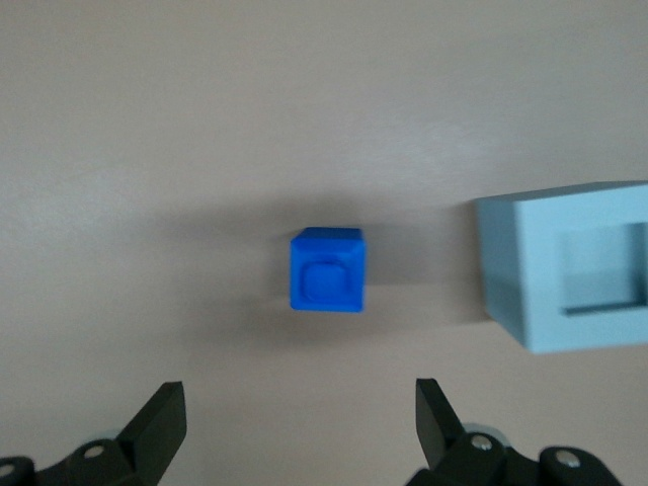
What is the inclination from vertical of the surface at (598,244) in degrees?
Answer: 83
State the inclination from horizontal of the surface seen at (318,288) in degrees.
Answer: 7
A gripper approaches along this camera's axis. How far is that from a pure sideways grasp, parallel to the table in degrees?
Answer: 82
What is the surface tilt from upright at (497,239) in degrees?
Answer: 0
